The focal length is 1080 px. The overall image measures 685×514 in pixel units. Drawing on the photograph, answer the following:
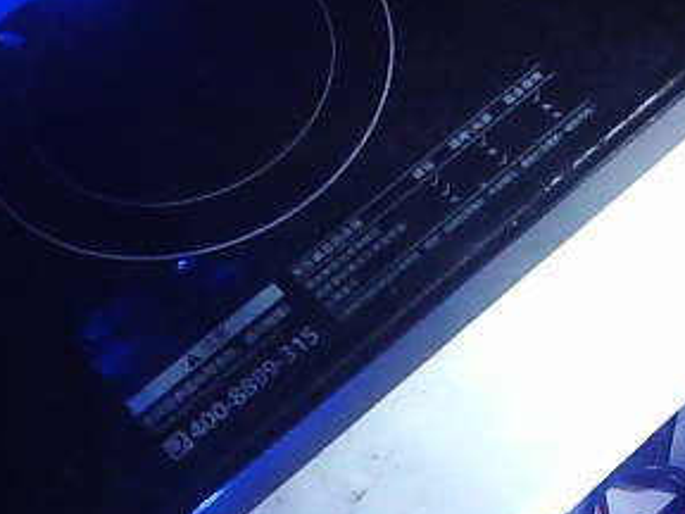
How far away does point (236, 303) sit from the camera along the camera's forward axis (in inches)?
13.77

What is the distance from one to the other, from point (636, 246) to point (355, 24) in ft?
0.431

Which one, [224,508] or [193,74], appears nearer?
[224,508]

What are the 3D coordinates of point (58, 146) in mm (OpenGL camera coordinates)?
(-102, 39, -394)

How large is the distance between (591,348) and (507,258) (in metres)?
0.060

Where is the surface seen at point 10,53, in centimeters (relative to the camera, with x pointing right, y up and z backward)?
(-12.5, 7.6, -41.9)

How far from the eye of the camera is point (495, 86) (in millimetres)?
375

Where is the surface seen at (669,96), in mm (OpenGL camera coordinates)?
(108, 53, -365)

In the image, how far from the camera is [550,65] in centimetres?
37.5

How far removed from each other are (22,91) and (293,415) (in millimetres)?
171

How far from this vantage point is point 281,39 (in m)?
0.400

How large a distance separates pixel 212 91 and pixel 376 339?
11.7 centimetres

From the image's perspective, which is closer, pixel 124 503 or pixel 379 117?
pixel 124 503

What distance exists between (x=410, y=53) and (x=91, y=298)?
5.49 inches

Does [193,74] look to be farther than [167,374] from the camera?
Yes

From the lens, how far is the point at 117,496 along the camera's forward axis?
0.322m

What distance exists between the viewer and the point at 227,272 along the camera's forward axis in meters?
0.356

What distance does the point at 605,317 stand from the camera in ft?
1.293

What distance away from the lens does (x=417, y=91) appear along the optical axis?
0.379m

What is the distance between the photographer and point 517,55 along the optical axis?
0.379 meters

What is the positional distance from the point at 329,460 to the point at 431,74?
140 millimetres
